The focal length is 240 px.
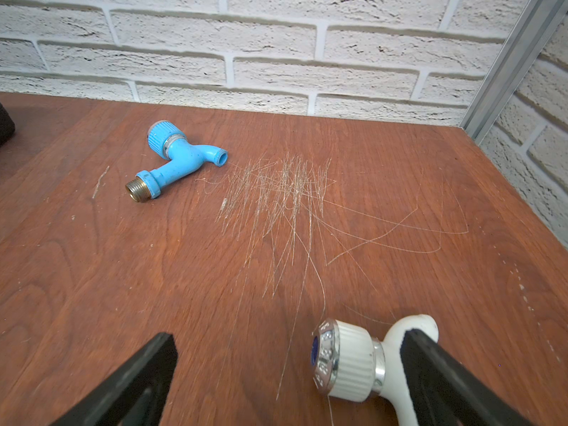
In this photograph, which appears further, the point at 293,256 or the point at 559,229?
the point at 559,229

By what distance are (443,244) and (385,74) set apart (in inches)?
11.44

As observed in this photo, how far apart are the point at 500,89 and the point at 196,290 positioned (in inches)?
18.75

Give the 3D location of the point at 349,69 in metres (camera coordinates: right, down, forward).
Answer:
(0.112, -0.226, 0.399)

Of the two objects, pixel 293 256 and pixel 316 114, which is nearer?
pixel 293 256

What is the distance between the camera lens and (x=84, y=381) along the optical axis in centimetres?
15.1

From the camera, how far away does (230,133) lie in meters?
0.35

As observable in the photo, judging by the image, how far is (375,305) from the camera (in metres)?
0.18

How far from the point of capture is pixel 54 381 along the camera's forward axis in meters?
0.15

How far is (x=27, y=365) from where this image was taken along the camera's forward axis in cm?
15.7

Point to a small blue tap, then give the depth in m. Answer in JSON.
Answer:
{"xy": [174, 158], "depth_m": 0.257}

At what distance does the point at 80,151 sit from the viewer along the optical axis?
11.98 inches

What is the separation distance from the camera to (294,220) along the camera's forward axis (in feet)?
0.79

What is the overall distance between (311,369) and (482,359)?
0.12 metres

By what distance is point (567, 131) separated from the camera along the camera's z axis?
0.27 meters

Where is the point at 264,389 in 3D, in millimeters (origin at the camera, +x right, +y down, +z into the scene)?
(-12, 101, 148)

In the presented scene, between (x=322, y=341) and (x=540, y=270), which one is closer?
(x=322, y=341)

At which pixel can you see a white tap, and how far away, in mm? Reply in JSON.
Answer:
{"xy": [352, 361], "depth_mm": 128}

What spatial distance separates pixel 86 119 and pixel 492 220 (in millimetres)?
540
